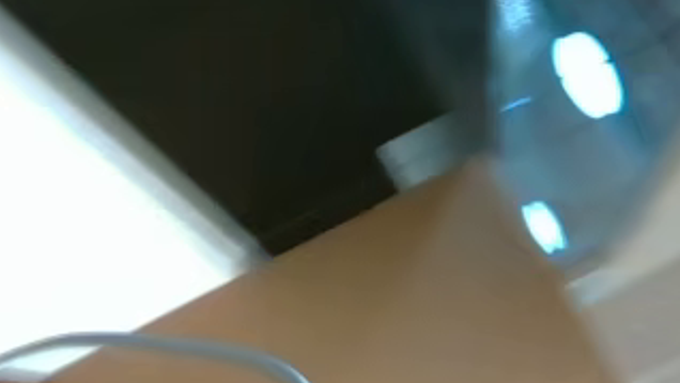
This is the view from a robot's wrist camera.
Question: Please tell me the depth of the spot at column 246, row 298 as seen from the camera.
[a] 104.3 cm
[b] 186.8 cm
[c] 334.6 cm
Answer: a

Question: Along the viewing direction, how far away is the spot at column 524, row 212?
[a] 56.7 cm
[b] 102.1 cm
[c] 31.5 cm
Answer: b

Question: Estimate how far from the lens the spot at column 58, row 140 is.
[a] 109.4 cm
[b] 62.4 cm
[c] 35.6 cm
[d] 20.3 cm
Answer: b

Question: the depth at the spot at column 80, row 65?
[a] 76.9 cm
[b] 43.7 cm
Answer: a

